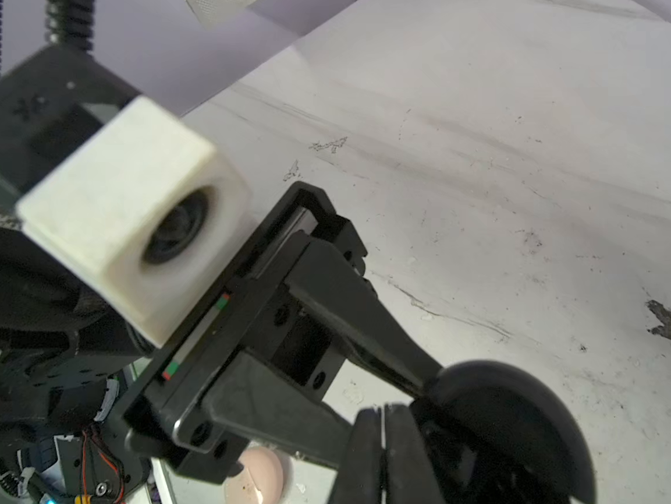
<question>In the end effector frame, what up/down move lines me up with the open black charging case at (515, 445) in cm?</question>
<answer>0.5cm down</answer>
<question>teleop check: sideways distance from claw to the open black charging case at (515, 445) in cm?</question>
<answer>3.3cm right</answer>
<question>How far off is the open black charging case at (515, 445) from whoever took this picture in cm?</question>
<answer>About 9.7cm</answer>
